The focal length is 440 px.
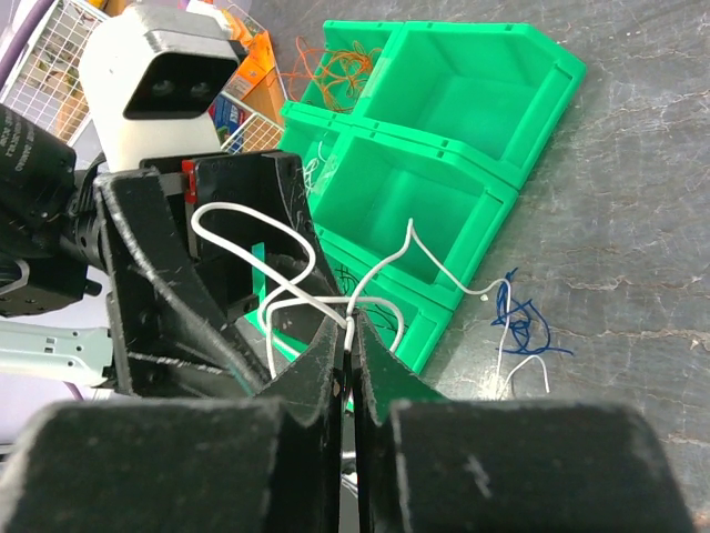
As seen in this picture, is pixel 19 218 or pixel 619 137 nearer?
pixel 19 218

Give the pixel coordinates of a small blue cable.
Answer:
[517,330]

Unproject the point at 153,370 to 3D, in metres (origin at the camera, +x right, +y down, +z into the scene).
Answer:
(-0.087, 0.045, 0.189)

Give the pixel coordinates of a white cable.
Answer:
(298, 291)

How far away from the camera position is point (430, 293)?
38.2 cm

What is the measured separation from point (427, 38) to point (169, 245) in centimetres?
38.5

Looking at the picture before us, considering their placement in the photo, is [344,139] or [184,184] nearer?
[184,184]

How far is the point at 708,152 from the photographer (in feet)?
1.061

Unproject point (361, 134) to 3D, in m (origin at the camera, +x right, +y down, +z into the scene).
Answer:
(0.008, -0.136, 0.445)

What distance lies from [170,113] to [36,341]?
1.316ft

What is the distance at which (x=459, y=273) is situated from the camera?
0.384m

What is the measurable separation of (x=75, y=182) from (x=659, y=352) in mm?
391

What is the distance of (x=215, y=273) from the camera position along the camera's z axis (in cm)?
21.9

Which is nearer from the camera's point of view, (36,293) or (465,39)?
(36,293)

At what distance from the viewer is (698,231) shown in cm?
31.4

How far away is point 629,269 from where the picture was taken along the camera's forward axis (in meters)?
0.336

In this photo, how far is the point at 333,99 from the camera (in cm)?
56.3

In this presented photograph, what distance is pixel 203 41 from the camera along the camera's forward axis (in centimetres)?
17.3

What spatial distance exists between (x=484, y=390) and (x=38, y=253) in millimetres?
342
